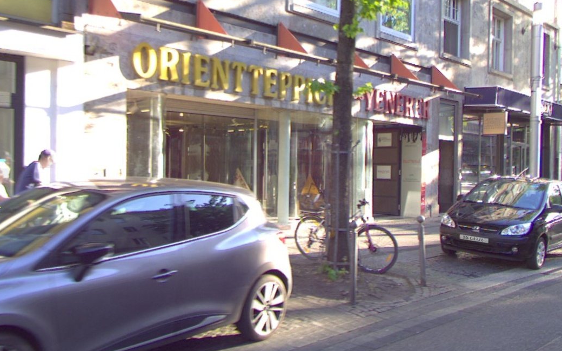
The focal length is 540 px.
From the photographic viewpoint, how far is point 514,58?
21.8 metres

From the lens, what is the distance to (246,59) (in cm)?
1133

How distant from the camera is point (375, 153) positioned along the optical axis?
17.9m

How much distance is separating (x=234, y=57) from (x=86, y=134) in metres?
3.74

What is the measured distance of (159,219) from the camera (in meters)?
4.42

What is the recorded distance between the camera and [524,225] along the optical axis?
9598 mm

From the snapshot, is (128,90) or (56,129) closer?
(56,129)

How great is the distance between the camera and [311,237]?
29.5 ft

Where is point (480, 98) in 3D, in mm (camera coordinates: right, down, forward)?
(6451, -2436, 18635)

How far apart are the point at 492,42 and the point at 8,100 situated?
56.9 ft

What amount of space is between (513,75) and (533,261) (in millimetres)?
13806

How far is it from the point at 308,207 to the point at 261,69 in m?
3.83

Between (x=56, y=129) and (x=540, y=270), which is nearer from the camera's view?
(x=56, y=129)

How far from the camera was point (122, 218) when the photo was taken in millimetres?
4798

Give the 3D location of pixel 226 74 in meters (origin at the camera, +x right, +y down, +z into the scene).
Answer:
(-1.13, -1.96, 10.83)

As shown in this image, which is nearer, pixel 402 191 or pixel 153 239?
pixel 153 239

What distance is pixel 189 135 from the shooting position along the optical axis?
1748 cm

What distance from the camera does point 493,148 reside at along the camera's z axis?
2207 cm

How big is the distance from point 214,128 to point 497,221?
424 inches

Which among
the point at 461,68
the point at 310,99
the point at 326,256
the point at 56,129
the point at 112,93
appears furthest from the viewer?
the point at 461,68

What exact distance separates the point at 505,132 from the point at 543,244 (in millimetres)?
12999

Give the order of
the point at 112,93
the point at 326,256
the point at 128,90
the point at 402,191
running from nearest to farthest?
the point at 326,256 → the point at 112,93 → the point at 128,90 → the point at 402,191

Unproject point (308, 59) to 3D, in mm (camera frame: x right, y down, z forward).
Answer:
(611, -2655, 12860)
